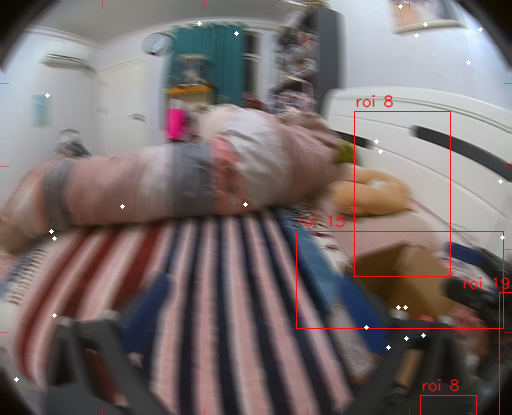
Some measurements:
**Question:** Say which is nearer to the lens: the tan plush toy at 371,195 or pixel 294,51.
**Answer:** the tan plush toy at 371,195

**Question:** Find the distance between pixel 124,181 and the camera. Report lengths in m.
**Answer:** 0.513 meters

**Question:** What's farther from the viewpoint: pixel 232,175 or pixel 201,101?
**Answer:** pixel 201,101

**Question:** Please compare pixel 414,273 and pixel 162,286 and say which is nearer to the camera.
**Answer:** pixel 162,286

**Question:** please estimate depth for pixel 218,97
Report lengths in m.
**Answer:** 2.397 meters

